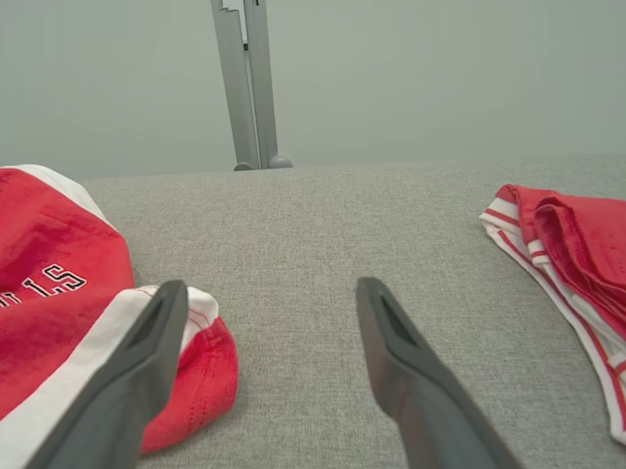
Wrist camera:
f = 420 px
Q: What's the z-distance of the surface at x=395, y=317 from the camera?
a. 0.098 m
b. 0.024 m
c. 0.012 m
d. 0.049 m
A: a.
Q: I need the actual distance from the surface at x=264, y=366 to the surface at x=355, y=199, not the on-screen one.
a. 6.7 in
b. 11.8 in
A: a.
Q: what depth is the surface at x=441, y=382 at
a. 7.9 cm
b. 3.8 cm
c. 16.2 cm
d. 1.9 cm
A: a.
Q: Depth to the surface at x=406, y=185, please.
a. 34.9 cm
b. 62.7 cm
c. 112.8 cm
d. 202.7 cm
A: a.
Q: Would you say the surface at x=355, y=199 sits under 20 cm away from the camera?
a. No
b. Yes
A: a.
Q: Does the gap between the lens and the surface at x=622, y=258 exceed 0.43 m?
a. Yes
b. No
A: b.
